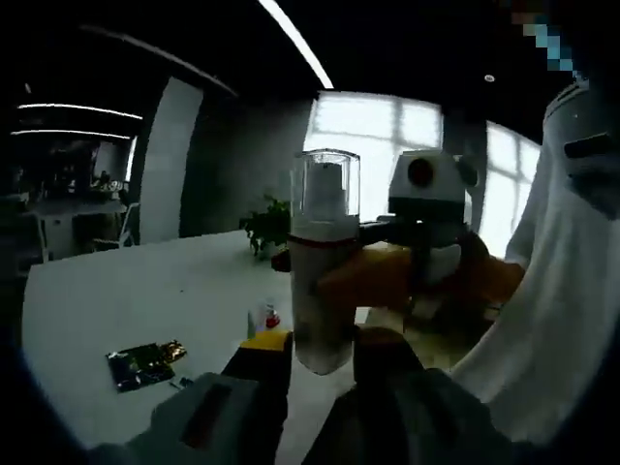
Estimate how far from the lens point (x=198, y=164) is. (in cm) Approx. 281.0 centimetres.
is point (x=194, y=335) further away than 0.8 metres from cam Nope.
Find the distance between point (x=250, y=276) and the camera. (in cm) Approx. 87.3 centimetres.
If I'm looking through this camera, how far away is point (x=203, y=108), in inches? Approx. 100.8 inches.
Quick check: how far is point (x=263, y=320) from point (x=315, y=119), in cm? Approx. 279.4 centimetres.
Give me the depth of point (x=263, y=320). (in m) Approx. 0.367 metres.
